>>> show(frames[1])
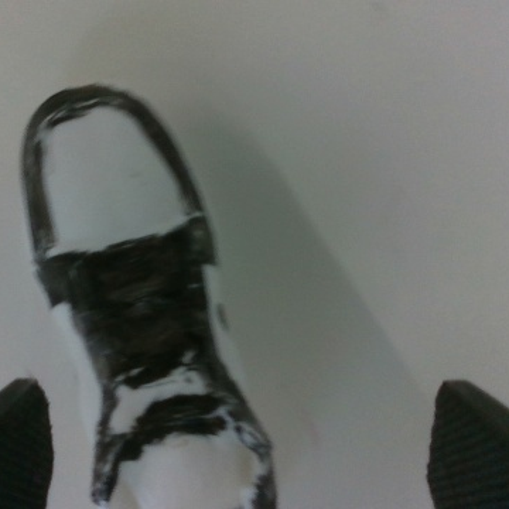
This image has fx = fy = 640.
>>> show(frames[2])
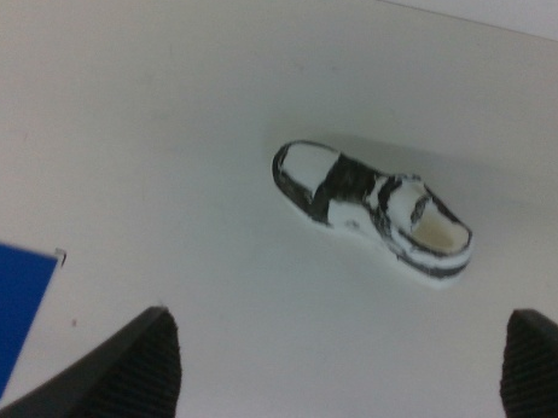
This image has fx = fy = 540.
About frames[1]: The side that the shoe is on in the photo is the left.
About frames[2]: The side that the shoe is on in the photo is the right.
